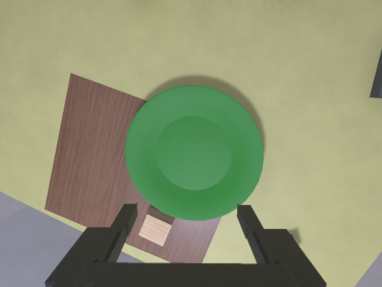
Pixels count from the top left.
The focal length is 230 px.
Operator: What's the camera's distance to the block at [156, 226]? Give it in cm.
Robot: 42.1 centimetres.
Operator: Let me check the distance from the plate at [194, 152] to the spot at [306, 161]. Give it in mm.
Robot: 189 millimetres.
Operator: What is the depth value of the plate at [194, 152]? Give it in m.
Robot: 0.403 metres.
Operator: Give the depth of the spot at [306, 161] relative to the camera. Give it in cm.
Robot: 38.2 centimetres.
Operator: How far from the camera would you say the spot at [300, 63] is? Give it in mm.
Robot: 352 millimetres.
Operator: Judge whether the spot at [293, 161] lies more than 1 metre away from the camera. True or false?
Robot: False.
